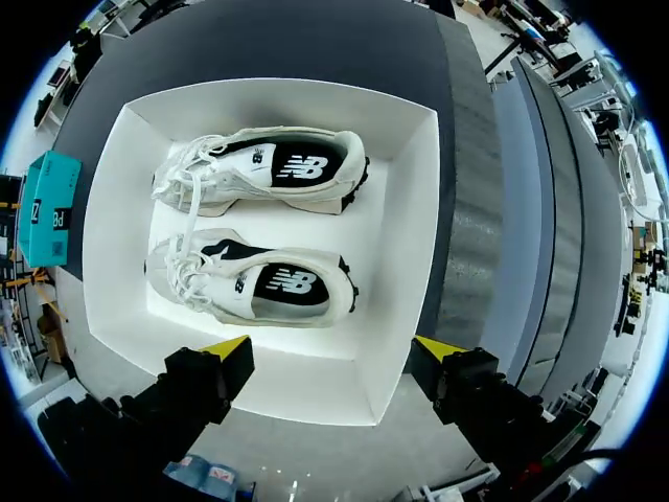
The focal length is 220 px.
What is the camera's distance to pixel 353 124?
21.7 centimetres

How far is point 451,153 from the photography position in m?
0.303

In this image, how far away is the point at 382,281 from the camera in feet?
0.845

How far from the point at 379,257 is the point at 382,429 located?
1.086 feet

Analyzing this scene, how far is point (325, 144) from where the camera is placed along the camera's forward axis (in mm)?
229

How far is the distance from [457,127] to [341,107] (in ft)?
0.859

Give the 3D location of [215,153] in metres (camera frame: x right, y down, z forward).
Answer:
(-0.130, -0.115, 0.202)

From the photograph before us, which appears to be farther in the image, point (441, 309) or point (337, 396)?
point (441, 309)

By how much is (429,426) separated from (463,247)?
37.6 centimetres

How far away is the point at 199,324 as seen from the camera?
0.286m

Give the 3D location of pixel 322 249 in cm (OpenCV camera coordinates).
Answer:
(-1.4, -0.9, 29.4)

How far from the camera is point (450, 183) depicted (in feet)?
0.999

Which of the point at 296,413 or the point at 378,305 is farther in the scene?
the point at 378,305

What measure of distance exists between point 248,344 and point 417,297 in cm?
12.8

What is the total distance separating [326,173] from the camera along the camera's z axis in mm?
247

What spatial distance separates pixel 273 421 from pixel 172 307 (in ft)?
0.853

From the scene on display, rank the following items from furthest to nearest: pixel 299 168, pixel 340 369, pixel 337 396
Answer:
1. pixel 340 369
2. pixel 299 168
3. pixel 337 396

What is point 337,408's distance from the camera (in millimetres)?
186

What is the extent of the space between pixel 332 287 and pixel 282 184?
0.138 meters

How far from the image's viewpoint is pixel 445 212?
0.306m

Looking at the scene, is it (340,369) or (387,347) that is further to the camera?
(340,369)

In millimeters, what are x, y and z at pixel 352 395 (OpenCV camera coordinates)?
(23, 157, 213)

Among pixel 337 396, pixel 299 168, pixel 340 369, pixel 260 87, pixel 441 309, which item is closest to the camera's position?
pixel 260 87
